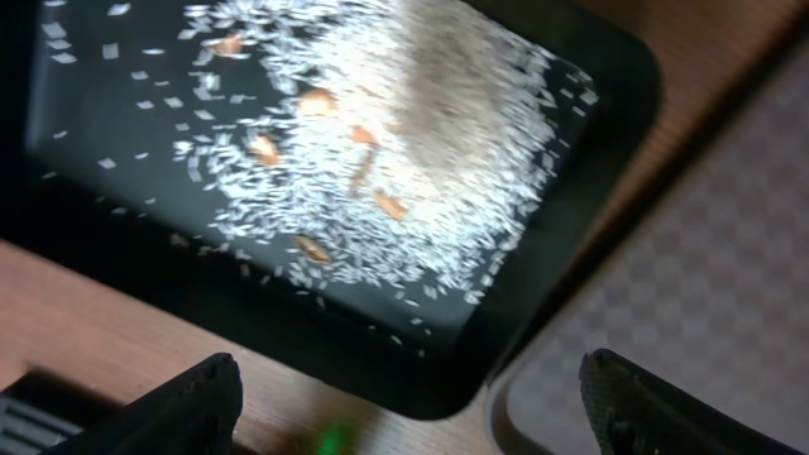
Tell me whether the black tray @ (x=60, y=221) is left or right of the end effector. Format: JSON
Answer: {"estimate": "left"}
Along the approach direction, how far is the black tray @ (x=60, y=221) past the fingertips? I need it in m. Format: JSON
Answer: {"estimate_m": 0.114}
